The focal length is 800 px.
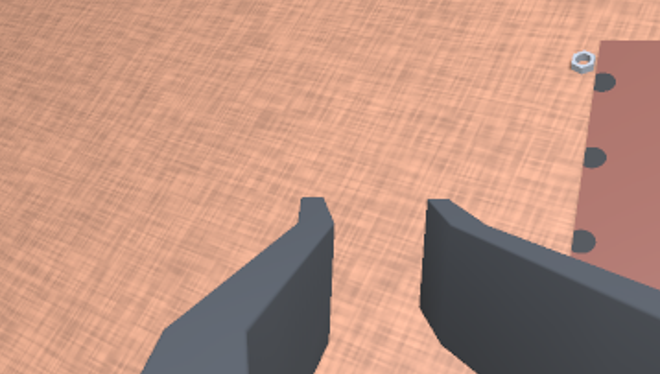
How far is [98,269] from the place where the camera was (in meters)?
0.406

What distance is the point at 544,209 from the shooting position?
363mm

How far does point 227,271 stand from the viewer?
385 mm

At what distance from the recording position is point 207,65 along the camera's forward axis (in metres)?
0.470

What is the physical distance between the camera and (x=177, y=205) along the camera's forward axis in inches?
16.39

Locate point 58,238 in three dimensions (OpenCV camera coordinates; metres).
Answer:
(-0.150, 0.029, 0.425)

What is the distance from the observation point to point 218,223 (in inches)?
15.86

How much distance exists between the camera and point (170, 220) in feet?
1.352

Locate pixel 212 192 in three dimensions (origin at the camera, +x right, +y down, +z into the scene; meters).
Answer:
(-0.062, 0.003, 0.415)

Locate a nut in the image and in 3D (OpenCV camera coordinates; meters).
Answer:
(583, 58), at (0.120, -0.062, 0.400)

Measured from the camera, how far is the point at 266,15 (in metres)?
0.480
